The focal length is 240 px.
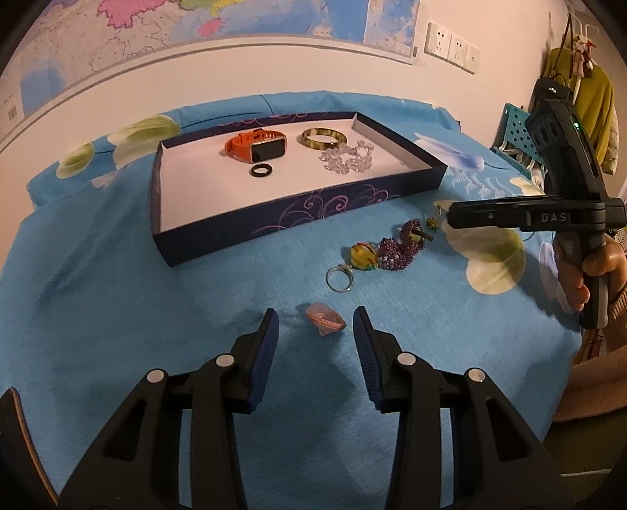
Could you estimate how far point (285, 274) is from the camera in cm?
15.9

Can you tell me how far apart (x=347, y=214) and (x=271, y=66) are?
308 millimetres

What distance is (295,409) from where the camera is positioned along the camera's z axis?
4.04 inches

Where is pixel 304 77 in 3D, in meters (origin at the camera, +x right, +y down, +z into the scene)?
(-0.020, -0.309, 0.343)

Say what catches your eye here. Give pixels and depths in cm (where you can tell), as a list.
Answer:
- pink ring [325, 319]
- tray [297, 219]: 18.5 cm

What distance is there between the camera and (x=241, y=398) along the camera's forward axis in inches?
2.51

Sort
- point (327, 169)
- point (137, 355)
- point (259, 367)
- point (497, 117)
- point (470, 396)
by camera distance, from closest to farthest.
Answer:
point (470, 396) → point (259, 367) → point (137, 355) → point (327, 169) → point (497, 117)

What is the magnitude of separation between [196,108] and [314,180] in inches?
9.62

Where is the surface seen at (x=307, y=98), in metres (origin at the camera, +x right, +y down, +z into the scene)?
(-0.014, -0.269, 0.360)

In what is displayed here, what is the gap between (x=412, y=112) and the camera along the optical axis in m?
0.465

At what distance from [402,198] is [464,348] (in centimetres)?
15.9

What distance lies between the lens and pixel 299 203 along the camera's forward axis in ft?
0.569

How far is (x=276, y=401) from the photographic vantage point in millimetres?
104

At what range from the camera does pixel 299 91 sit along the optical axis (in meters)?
0.360

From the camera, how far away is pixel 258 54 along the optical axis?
0.921 ft

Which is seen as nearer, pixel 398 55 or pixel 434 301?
pixel 434 301

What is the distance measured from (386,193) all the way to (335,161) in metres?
0.079

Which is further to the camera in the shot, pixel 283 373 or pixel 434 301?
pixel 434 301
